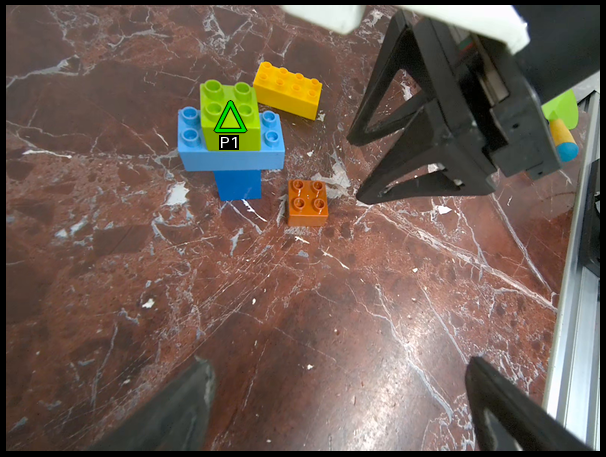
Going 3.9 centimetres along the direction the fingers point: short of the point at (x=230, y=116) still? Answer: yep
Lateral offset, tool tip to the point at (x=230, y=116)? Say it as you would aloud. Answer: left six centimetres
